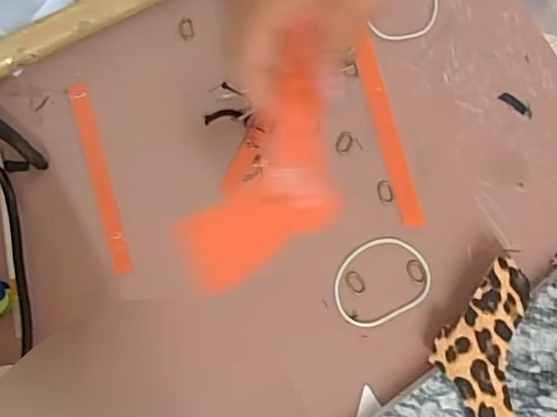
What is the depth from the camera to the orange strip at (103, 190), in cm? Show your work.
Opposite edges: (77, 84), (124, 273)
Real span across the view ~ 12.9 cm
Span in pixels = sqrt((124 - 77)**2 + (273 - 84)**2) = 195 px
Focal length ~ 530 px
Distance = focal length * real span / span in pixels = 530 * 12.9 / 195 = 35.1 cm
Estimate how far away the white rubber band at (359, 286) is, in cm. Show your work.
Opposite edges: (333, 283), (431, 283)
Real span across the view ~ 6.4 cm
Span in pixels = 431 - 333 = 98 px
Distance = focal length * real span / span in pixels = 530 * 6.4 / 98 = 34.6 cm
